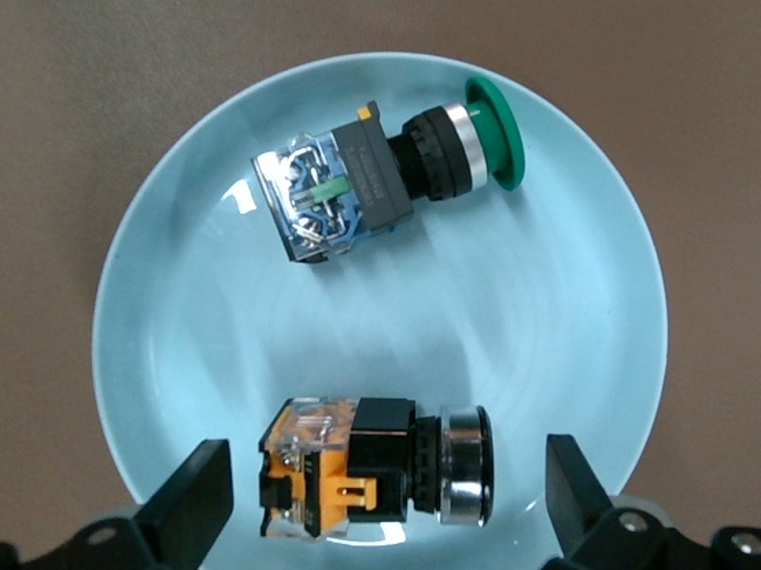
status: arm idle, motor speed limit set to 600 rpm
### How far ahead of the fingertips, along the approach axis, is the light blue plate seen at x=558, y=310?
1.3 inches

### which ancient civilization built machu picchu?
the inca

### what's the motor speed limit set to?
600 rpm

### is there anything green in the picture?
yes, there is

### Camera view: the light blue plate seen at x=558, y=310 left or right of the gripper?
right

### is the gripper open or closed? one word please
open

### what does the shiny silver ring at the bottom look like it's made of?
it looks like it's made of polished metal.

